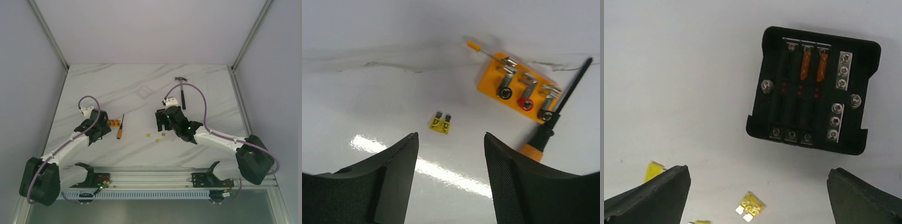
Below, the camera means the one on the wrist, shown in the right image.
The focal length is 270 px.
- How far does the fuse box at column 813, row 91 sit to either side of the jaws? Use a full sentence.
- Compared with the fingertips, the fuse box at column 813, row 91 sits off to the side by 44 mm right.
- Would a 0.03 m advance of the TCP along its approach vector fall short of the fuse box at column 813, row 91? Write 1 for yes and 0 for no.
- 1
